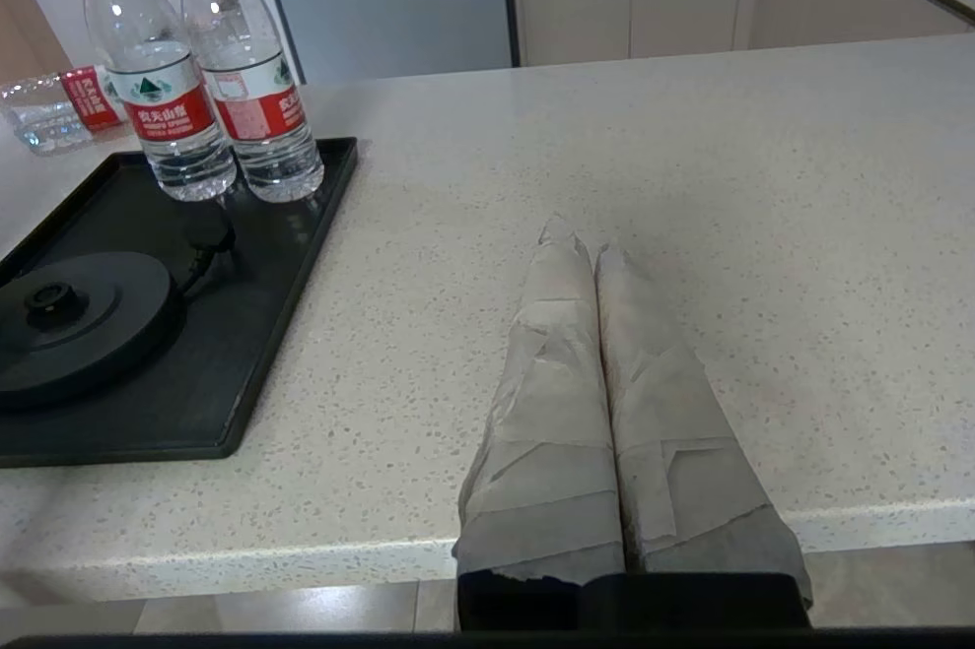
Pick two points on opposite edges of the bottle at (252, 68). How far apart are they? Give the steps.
Physical span ≈ 6.2 cm
Opposite edges: (207, 85), (284, 57)
Span in pixels = sqrt((284 - 207)^2 + (85 - 57)^2) = 82 px
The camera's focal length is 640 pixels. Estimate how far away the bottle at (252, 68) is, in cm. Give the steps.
Depth = focal length * physical span / span in pixels = 640 * 6.2 / 82 = 48.4 cm
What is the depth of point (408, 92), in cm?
70.4
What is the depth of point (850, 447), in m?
0.332
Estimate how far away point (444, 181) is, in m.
0.556
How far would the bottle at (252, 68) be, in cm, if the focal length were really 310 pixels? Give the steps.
Depth = focal length * physical span / span in pixels = 310 * 6.2 / 82 = 23.4 cm
